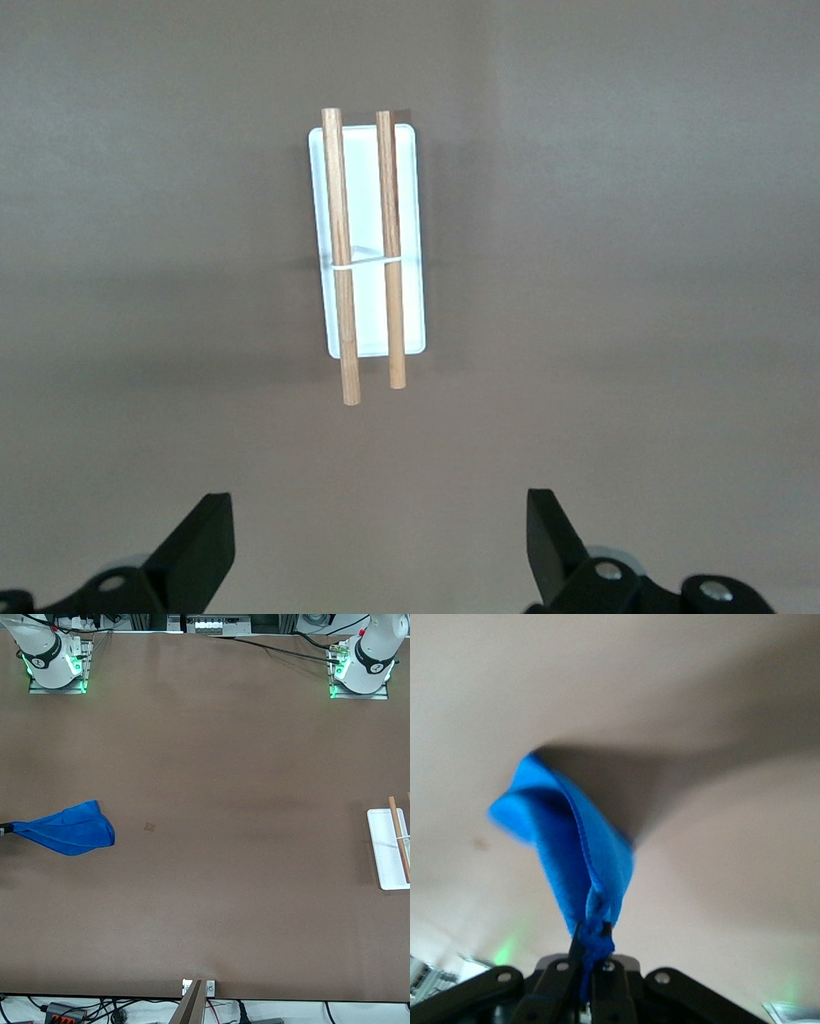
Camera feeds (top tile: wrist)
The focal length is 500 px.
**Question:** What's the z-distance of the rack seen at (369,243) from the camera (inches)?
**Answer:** 20.4 in

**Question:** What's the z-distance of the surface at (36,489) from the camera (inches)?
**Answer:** 22.2 in

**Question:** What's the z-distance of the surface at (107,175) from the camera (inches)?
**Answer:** 19.4 in

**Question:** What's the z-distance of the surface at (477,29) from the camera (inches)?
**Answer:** 19.0 in

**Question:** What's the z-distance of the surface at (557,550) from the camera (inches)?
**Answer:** 4.5 in

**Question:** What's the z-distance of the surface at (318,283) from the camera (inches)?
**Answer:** 20.8 in

